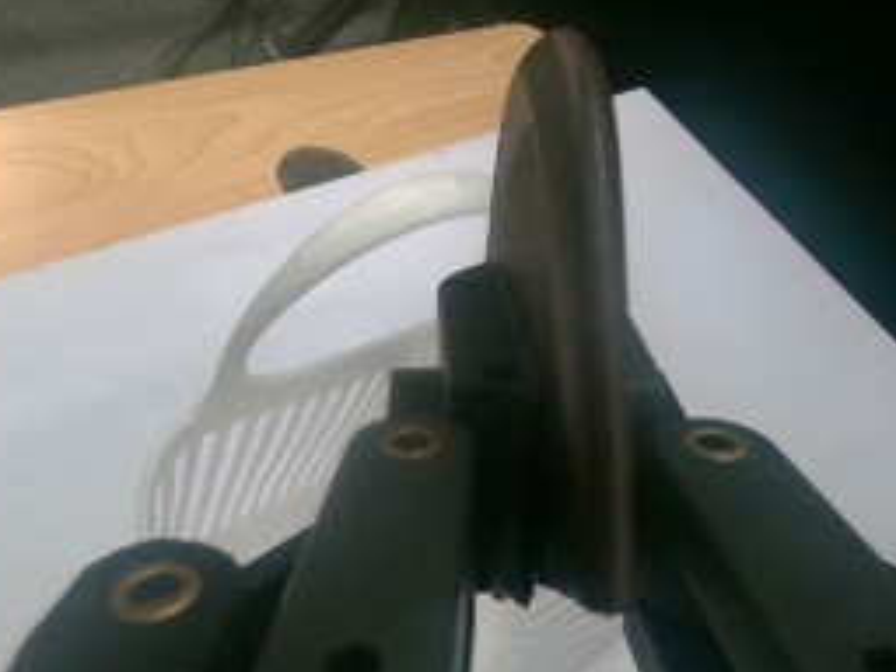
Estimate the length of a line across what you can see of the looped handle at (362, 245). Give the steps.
Real size ≈ 5.8 cm
Endpoints: (231, 334), (472, 172)
Apparent size = √((472 − 231)² + (334 − 172)²) = 290 px
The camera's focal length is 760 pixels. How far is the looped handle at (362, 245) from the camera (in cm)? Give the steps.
Depth = focal length × real size ÷ apparent size = 760 × 5.8 ÷ 290 = 15.2 cm
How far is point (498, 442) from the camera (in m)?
0.088
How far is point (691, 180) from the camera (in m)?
0.468
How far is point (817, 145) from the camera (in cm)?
55.3
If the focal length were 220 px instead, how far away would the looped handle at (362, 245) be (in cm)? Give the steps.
Depth = focal length × real size ÷ apparent size = 220 × 5.8 ÷ 290 = 4.4 cm
